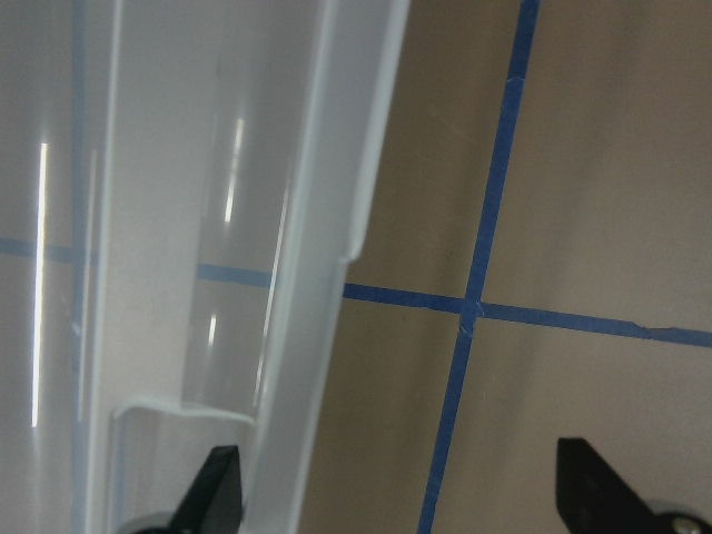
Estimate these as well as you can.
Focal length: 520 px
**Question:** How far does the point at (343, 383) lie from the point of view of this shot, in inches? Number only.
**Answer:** 13.4

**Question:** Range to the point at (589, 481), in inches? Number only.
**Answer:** 4.9

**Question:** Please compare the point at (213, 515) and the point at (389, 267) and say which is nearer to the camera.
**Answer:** point at (213, 515)

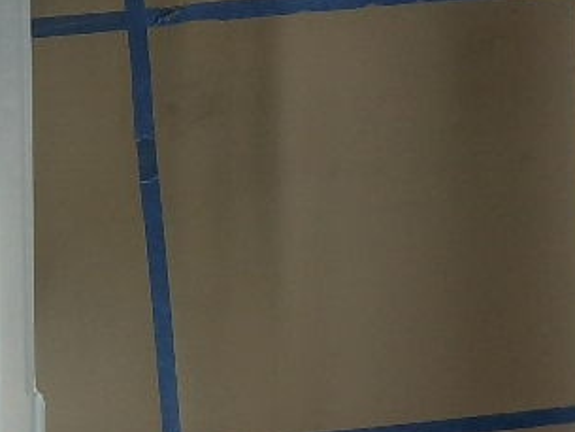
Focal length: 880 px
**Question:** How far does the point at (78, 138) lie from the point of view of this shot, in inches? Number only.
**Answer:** 17.4

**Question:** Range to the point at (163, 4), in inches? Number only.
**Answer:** 17.2

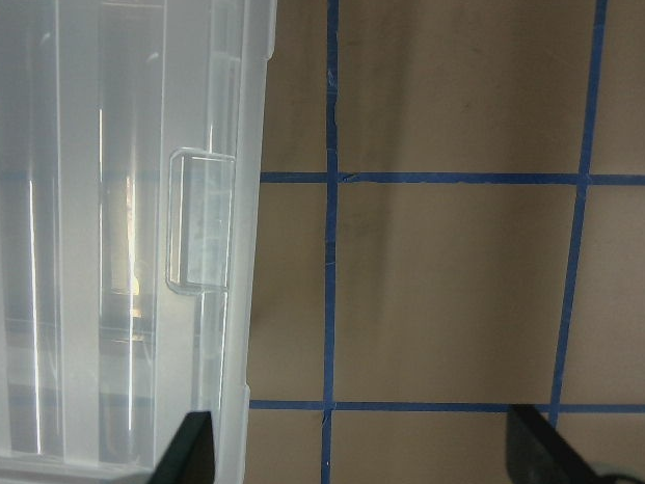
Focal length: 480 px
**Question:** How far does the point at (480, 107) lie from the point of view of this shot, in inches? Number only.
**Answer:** 17.5

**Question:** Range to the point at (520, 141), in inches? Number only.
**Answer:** 17.7

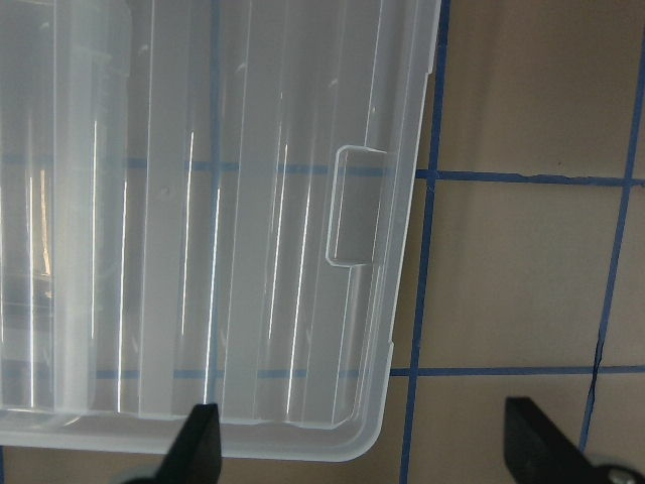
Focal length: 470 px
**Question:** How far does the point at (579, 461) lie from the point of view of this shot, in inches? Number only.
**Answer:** 4.4

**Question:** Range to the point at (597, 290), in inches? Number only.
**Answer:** 22.6

